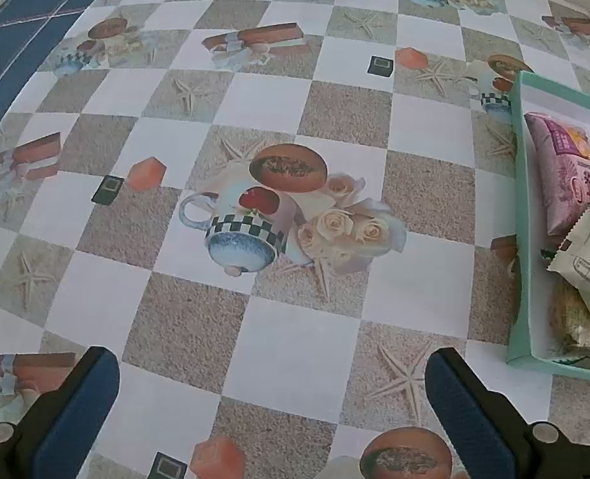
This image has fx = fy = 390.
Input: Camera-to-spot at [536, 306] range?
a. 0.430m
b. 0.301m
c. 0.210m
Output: c
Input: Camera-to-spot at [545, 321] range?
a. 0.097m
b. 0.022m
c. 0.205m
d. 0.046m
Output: c
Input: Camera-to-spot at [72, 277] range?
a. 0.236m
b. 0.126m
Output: a
